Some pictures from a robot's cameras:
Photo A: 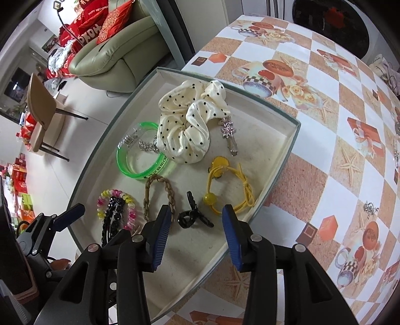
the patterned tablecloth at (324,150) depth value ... 14.1 centimetres.
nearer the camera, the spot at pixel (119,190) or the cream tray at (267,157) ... The cream tray at (267,157).
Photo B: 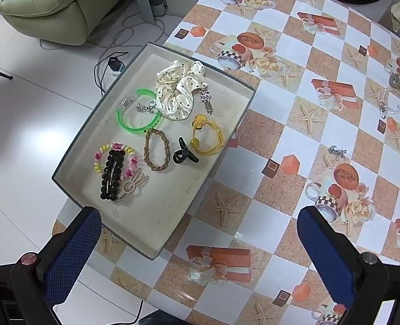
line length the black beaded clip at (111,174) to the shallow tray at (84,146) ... 8.2 centimetres.
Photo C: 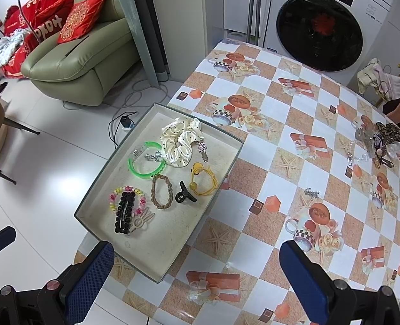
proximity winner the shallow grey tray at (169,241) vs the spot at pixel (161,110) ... The shallow grey tray at (169,241).
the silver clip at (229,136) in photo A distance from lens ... 16.5 centimetres.
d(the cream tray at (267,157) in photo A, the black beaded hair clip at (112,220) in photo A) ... 20.7 centimetres.
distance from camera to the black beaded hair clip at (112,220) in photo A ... 17.6 centimetres.
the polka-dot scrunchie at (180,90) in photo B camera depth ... 33.9 centimetres.
